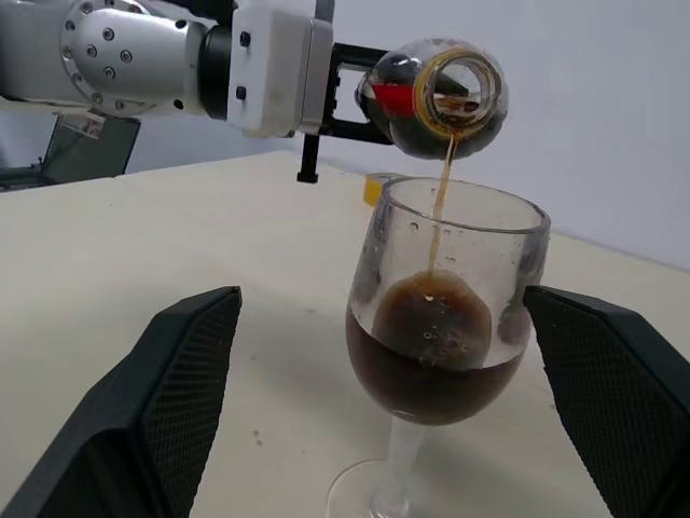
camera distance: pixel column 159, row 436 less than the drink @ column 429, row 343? yep
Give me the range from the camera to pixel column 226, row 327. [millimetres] 91
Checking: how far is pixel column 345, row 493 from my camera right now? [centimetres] 21.7
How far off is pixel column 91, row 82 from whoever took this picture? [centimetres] 21.3
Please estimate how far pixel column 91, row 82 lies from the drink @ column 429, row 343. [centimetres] 20.4
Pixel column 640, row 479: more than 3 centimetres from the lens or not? yep
